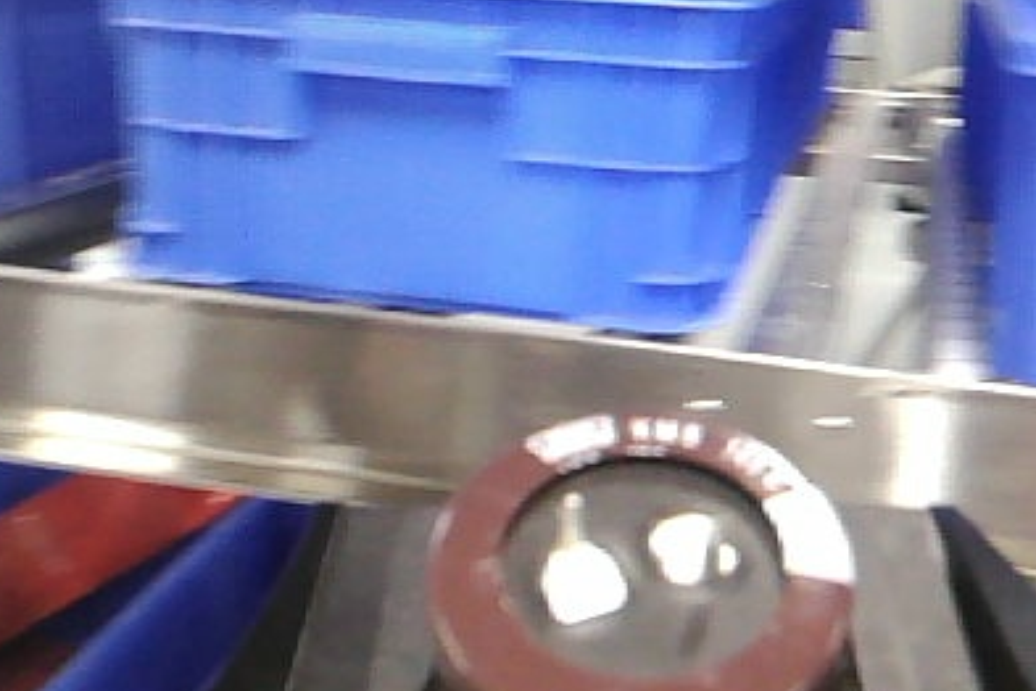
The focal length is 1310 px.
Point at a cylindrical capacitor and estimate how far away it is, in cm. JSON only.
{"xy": [644, 576], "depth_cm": 9.3}
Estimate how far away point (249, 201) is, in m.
0.649
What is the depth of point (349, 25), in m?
0.617
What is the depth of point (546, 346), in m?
0.592
